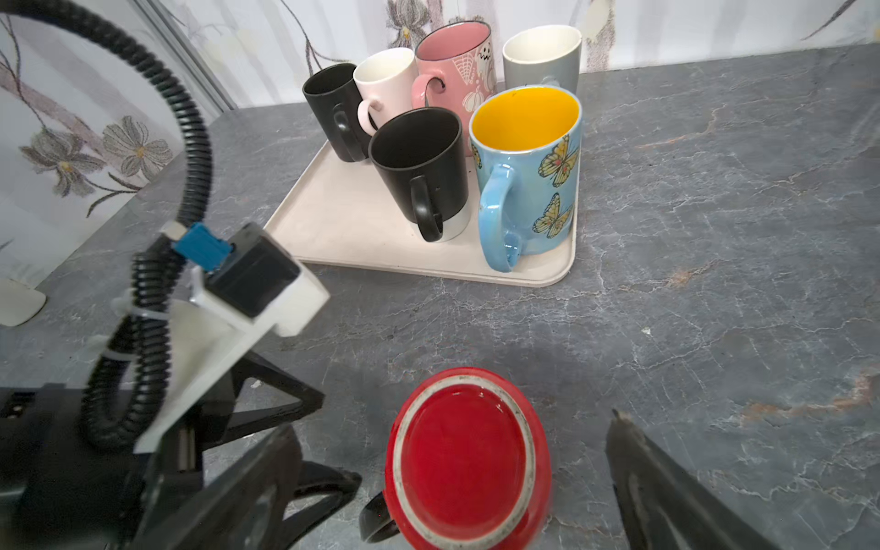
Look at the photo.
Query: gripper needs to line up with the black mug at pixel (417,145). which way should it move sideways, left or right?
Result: Left
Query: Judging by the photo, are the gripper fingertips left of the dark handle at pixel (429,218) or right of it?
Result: Right
